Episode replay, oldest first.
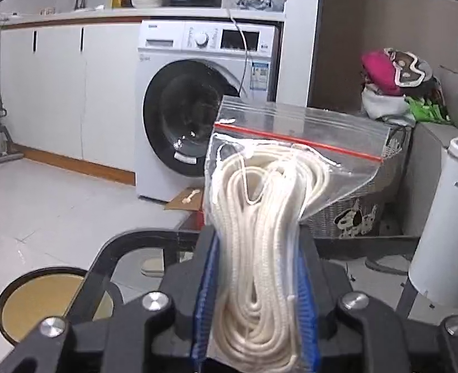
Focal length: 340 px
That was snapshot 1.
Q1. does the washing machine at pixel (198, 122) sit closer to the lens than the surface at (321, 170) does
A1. Nope.

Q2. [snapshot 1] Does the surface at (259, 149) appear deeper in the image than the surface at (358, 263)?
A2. Nope.

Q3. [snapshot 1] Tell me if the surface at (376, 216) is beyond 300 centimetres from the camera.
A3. Nope.

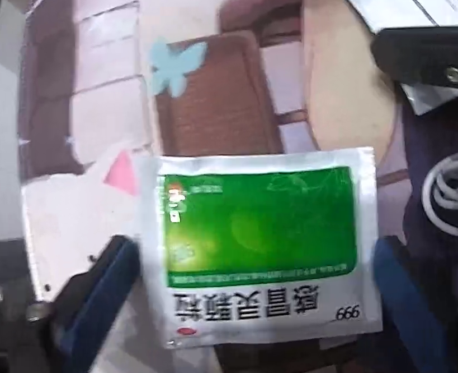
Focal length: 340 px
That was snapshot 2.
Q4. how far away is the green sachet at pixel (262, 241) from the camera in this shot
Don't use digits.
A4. Twelve centimetres.

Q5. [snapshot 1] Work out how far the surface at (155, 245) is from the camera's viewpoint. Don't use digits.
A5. Fifty-eight centimetres.

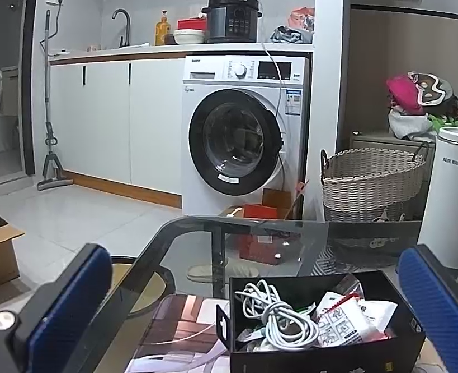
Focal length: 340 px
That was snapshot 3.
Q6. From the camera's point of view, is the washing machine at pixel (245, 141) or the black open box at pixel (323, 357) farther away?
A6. The washing machine.

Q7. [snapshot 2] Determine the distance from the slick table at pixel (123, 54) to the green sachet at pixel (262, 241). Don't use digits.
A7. Ten centimetres.

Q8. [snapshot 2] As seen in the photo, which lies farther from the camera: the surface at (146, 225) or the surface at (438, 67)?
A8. The surface at (146, 225).

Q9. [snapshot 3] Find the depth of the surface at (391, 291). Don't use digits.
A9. Thirty-three centimetres.

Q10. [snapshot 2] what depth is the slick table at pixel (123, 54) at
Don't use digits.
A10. Fourteen centimetres.

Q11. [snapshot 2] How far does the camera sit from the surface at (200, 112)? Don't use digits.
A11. Thirteen centimetres.

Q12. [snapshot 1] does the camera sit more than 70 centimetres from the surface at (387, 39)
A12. Yep.

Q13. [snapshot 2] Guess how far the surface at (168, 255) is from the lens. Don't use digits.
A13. Twelve centimetres.

